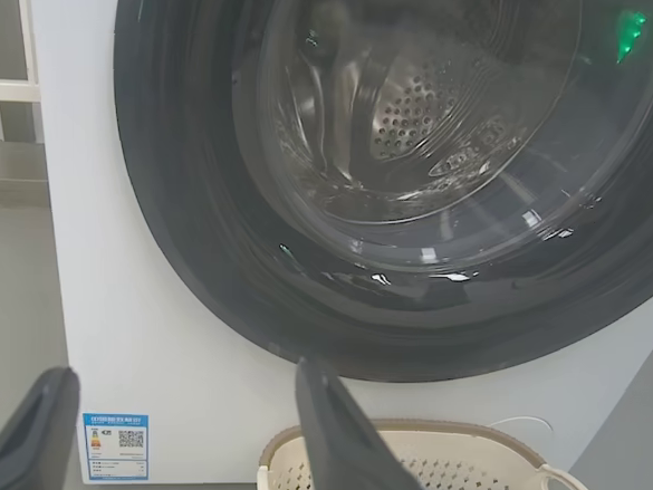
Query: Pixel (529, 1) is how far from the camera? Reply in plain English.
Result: In this image, the depth of pixel (529, 1) is roughly 432 mm.
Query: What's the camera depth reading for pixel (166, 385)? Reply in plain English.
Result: The depth of pixel (166, 385) is 491 mm.
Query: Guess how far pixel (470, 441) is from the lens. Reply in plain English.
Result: The depth of pixel (470, 441) is 589 mm.
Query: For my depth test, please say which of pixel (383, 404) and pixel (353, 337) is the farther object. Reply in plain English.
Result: In this photo, of pixel (383, 404) and pixel (353, 337), the more distant one is pixel (383, 404).
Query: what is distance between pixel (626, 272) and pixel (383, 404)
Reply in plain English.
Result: The 3D distance between pixel (626, 272) and pixel (383, 404) comes to 236 mm.
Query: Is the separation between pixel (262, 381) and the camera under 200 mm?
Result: no
